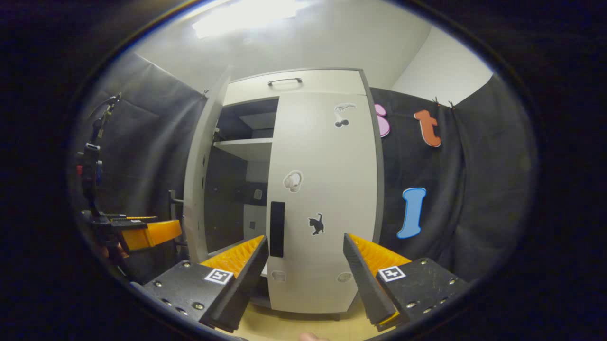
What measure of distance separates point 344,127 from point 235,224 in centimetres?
62.1

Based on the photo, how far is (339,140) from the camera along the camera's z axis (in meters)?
0.36

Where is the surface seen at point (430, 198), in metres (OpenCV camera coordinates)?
(0.686, 0.155, 0.610)

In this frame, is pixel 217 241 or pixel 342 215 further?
pixel 217 241

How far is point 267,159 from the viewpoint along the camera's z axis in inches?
25.93

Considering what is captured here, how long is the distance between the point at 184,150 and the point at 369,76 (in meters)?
2.02

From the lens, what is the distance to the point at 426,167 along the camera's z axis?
2.048ft

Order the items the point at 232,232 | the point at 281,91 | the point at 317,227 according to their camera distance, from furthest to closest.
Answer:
the point at 232,232 > the point at 281,91 > the point at 317,227

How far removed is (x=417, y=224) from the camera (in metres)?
0.63

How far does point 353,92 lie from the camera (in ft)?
1.27

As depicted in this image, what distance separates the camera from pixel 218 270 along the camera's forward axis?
6.8 cm

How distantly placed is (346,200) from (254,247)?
0.837 feet

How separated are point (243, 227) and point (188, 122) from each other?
71.5 cm

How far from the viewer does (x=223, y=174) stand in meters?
0.53

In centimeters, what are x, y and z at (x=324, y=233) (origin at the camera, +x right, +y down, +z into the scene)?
(4.6, 15.4, 31.9)

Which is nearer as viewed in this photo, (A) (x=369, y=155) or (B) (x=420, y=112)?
(A) (x=369, y=155)

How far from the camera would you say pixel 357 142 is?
354 millimetres

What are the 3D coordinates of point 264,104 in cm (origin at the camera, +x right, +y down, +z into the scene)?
(-13.9, -27.1, 46.6)

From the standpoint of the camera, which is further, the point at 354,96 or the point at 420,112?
the point at 420,112

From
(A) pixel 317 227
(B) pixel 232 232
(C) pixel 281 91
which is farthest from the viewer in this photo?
(B) pixel 232 232

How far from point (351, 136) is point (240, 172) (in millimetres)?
512

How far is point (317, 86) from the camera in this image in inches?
16.17

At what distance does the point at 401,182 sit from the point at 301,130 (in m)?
0.60
